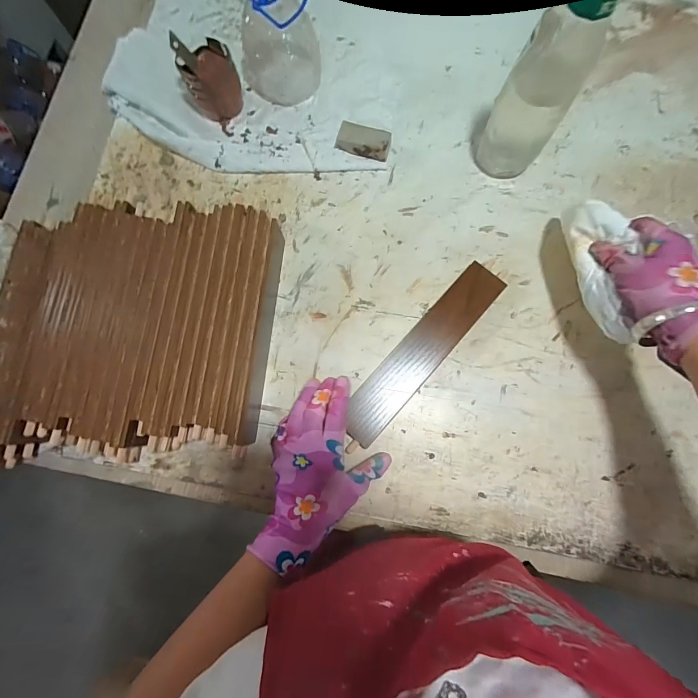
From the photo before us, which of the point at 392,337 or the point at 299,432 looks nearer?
the point at 299,432

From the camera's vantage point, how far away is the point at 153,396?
1.200 feet

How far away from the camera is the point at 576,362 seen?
0.410 metres

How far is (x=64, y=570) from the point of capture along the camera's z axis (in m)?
1.371

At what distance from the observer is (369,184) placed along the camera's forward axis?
0.465 m

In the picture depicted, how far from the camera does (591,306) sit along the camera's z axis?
1.179 feet

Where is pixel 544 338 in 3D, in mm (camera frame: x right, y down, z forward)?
(236, -13, 416)

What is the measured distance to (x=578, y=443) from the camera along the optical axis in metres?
0.392

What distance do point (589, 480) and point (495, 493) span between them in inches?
4.08

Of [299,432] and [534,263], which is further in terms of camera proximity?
[534,263]

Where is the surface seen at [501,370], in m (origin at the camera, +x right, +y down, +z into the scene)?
(0.182, 0.026, 0.409)

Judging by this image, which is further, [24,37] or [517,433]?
[24,37]

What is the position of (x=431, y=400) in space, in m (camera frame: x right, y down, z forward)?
(0.096, 0.060, 0.404)

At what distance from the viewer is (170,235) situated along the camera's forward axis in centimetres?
40.0

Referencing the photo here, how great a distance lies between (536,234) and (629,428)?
25.9cm

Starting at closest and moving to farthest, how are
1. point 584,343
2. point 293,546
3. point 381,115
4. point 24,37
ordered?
point 293,546 < point 584,343 < point 381,115 < point 24,37

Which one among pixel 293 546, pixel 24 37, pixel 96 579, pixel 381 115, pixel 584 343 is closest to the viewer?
pixel 293 546

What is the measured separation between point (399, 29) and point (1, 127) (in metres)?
1.146

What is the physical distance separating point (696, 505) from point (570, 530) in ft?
0.471

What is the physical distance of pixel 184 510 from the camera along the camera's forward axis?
1.346 m

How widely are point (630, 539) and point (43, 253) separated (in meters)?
0.740

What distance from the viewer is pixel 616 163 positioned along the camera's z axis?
1.520 ft

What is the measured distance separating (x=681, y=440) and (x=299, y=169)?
22.44 inches
